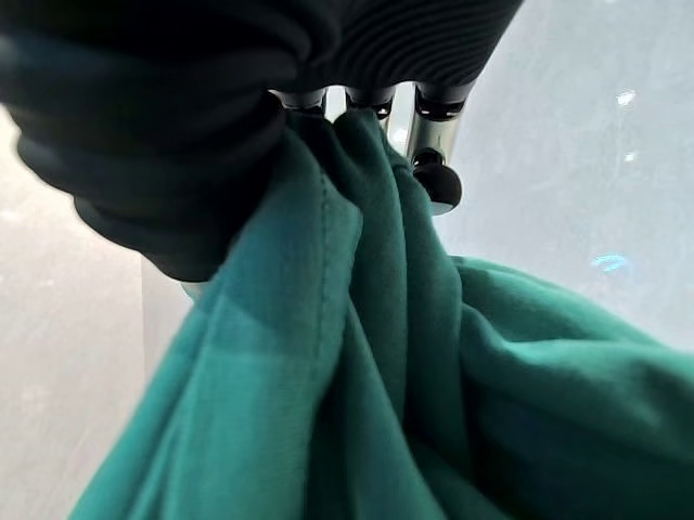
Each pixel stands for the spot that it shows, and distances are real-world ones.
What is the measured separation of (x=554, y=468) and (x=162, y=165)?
0.082 m

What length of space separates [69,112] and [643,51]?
54.7 centimetres

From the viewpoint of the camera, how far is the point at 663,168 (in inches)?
14.52

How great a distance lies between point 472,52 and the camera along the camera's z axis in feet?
0.239

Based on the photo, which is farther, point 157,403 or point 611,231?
point 611,231

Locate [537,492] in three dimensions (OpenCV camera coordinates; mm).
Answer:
(38, 39, 62)

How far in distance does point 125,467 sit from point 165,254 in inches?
1.44

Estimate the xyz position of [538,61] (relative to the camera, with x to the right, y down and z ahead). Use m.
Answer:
(0.273, -0.282, 0.449)

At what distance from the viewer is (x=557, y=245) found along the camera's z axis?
429 millimetres

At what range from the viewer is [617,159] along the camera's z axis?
1.301 feet

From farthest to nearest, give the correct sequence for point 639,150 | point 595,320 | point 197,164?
1. point 639,150
2. point 595,320
3. point 197,164

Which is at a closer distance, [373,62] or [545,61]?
[373,62]

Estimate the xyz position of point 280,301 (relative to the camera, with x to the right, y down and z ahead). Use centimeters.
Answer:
(-0.8, 0.4, 5.4)

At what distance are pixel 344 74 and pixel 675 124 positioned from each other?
1.562ft

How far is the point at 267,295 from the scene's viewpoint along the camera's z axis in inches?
2.15

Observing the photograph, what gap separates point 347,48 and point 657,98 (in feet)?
1.599

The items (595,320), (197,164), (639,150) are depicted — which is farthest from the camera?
(639,150)

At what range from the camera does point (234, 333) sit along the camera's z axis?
0.054 metres

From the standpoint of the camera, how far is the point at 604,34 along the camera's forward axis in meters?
0.392

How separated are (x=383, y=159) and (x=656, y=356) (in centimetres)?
6.4

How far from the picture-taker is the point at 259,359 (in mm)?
53

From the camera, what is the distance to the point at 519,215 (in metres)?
0.463
